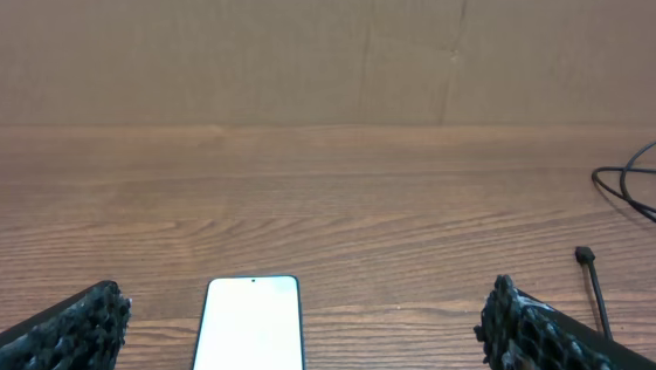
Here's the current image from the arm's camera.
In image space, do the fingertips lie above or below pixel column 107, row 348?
The fingertips appear above pixel column 107, row 348 in the picture.
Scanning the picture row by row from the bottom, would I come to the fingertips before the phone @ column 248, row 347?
No.
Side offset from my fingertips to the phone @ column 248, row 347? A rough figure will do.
It comes to 43mm left.
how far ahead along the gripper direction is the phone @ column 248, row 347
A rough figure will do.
Close to 111mm.
